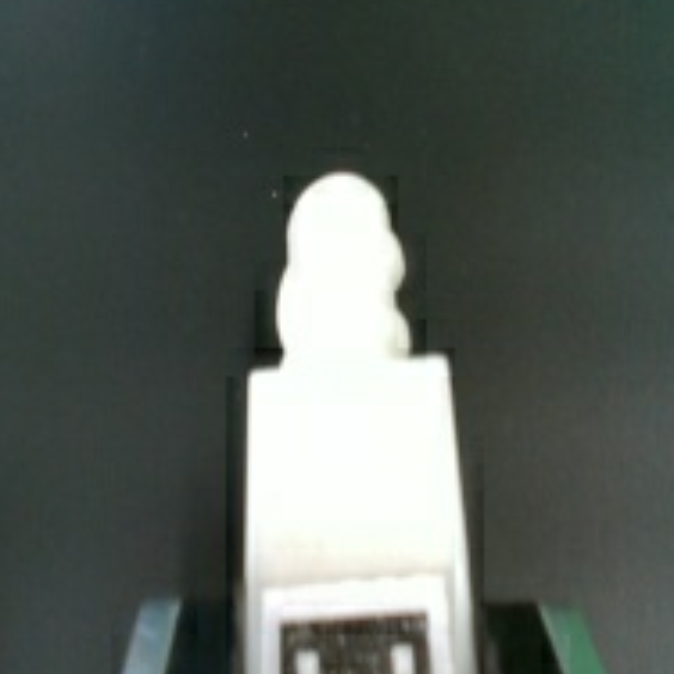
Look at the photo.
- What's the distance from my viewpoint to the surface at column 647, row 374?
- ~122 millimeters
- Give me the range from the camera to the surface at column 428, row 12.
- ~154 millimeters
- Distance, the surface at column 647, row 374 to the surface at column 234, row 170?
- ~96 millimeters
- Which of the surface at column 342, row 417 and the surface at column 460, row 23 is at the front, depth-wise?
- The surface at column 342, row 417
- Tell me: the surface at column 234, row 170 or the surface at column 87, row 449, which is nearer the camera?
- The surface at column 87, row 449
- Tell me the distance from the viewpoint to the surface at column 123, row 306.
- ~126 millimeters
